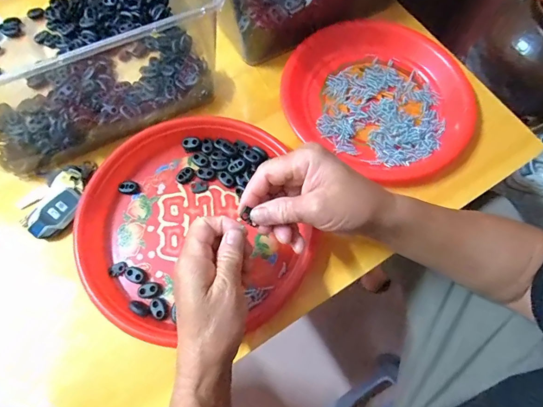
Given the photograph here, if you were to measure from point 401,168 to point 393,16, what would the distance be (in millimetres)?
229

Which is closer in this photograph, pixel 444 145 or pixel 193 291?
pixel 193 291

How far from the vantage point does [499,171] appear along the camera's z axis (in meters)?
0.411

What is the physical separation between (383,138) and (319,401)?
604mm

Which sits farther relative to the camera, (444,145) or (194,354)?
(444,145)

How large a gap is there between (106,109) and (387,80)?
354 mm

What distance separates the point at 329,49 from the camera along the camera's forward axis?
0.462 meters

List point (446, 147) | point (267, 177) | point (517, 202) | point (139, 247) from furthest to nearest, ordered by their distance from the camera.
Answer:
point (517, 202) → point (446, 147) → point (139, 247) → point (267, 177)

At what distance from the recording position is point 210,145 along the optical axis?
16.02 inches

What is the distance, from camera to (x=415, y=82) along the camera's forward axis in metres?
0.455

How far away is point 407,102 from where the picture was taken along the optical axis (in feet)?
1.440

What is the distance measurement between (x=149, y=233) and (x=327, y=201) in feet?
0.687

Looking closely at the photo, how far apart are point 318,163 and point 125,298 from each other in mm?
234

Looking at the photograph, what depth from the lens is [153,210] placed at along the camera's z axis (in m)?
0.383

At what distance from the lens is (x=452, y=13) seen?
3.436 ft

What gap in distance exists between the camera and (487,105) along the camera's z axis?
0.440m

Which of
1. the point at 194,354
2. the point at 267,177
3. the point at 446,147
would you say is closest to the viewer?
the point at 194,354

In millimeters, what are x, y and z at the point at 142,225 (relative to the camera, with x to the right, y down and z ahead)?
(-138, 23, 376)

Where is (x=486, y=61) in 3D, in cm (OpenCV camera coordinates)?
(53.7, -35.6, 84.9)

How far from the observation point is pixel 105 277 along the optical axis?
0.349 m

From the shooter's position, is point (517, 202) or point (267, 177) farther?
point (517, 202)

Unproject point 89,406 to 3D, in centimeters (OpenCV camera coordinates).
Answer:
(-16.5, 18.4, 31.9)

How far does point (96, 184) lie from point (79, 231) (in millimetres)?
53
